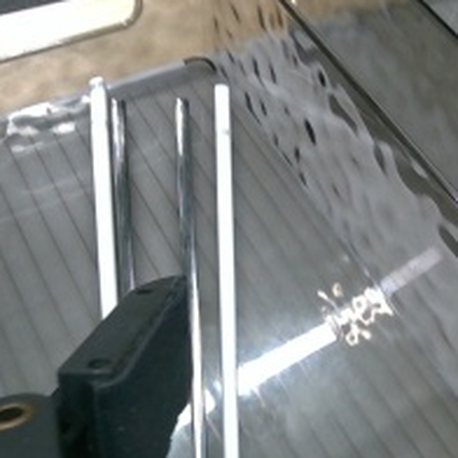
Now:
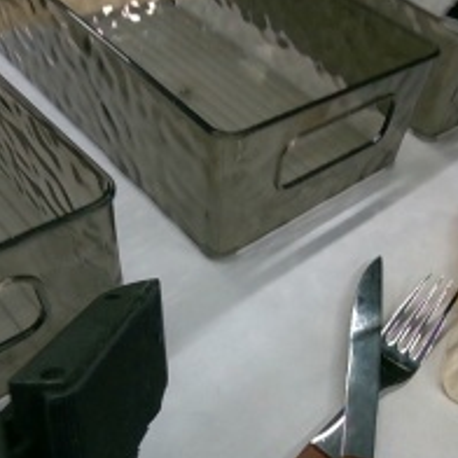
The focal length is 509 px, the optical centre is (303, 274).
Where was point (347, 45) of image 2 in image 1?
out of view
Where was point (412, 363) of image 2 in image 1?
out of view
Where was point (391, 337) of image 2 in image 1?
out of view
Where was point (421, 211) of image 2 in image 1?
out of view
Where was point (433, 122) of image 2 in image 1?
out of view
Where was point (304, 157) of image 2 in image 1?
out of view
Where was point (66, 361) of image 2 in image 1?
on the gripper
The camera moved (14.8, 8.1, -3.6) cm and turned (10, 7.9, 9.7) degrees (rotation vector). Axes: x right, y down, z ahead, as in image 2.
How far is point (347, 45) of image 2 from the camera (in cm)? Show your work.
Match in image 1: out of view, so can't triangulate
Depth ≈ 31.6 cm
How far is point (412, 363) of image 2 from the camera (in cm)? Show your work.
Match in image 1: out of view, so can't triangulate
Depth ≈ 23.3 cm
